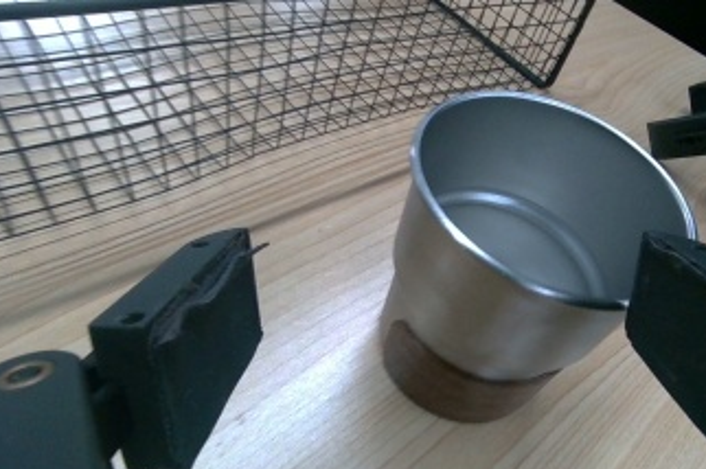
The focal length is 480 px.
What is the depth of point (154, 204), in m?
0.195
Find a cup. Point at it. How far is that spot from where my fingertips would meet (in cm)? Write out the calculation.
Where the fingertips would meet: at (435, 242), depth: about 10.8 cm
Cup: at (538, 193), depth: about 17.1 cm
Ahead = object depth - fingertip depth = 17.1 - 10.8 = 6.3 cm
Right of the fingertips: about 4.0 cm
Down from the fingertips: about -2.0 cm
Straight-line distance = sqrt(ahead^2 + right^2 + down^2) = sqrt(6.3^2 + 4.0^2 + (-2.0)^2) = 7.7 cm
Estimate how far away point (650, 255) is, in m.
0.094
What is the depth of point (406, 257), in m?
0.130
